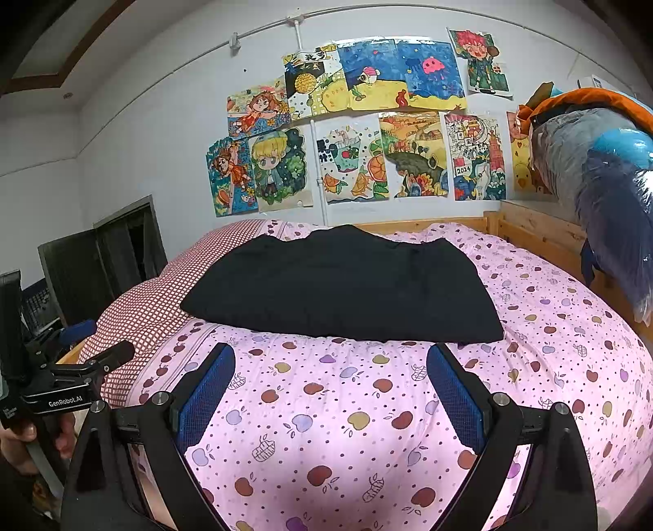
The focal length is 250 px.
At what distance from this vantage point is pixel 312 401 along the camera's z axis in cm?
22.6

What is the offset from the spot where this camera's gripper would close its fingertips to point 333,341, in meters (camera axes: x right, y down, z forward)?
(0.008, 0.052, 0.209)

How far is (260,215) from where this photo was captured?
1089 mm

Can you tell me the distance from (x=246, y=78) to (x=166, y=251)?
1.058m

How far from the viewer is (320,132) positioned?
908mm

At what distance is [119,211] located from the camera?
1256 millimetres

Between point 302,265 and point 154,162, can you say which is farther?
point 154,162

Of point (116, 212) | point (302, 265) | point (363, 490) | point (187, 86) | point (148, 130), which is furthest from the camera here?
point (116, 212)

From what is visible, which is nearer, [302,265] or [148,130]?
[302,265]

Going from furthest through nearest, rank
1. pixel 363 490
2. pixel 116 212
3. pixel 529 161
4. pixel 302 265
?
pixel 116 212 > pixel 529 161 > pixel 302 265 > pixel 363 490

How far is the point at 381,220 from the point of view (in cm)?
100.1

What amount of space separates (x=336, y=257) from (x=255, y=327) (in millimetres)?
175

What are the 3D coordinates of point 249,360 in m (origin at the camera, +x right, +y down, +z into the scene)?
(-0.097, 0.105, 0.295)

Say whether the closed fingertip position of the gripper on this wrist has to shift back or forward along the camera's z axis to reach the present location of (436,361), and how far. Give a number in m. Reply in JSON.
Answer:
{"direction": "back", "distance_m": 0.029}

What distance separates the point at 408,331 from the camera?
1.030 feet

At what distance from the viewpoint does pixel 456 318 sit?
0.305m

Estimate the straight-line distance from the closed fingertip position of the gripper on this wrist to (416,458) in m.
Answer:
0.135

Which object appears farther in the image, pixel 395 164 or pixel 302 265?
pixel 395 164

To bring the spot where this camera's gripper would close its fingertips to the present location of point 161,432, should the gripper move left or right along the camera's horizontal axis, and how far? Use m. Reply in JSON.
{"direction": "left", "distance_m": 0.050}

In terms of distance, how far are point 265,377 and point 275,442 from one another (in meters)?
0.089

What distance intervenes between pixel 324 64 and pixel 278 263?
923 millimetres

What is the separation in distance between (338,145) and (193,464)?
3.427ft

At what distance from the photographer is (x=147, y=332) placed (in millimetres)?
357

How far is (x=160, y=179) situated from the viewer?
111.4 centimetres

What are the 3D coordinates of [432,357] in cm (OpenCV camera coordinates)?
(4.9, 3.7, 10.6)

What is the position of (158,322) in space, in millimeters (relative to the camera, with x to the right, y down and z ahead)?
(-316, 86, 393)

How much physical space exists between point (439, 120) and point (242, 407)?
108.7 cm
